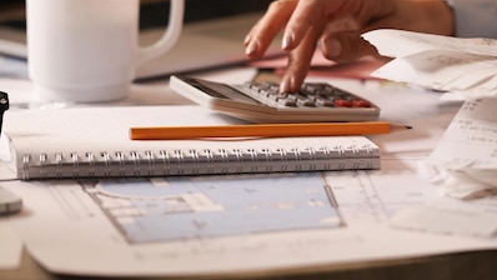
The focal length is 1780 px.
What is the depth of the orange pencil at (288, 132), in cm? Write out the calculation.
Opposite edges: (129, 134), (412, 127)
True span across the line of sight ≈ 16.6 cm
Span in pixels = √((412 - 129)² + (134 - 127)²) = 283 px
Depth = focal length × true span / span in pixels = 1780 × 16.6 / 283 = 104.4 cm
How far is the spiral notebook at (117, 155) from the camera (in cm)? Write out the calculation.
Opposite edges: (8, 145), (372, 141)
True span across the line of sight ≈ 20.5 cm
Span in pixels = √((372 - 8)² + (145 - 141)²) = 364 px
Depth = focal length × true span / span in pixels = 1780 × 20.5 / 364 = 100.2 cm
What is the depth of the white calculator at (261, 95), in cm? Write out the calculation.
Opposite edges: (182, 96), (377, 106)
True span across the line of sight ≈ 12.0 cm
Span in pixels = √((377 - 182)² + (106 - 96)²) = 195 px
Depth = focal length × true span / span in pixels = 1780 × 12.0 / 195 = 109.5 cm
